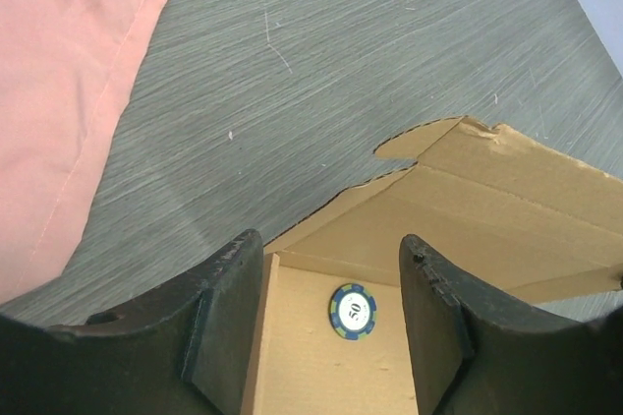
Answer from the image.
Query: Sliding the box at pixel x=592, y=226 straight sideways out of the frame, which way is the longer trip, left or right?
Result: Left
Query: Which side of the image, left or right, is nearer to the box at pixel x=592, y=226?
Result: Right
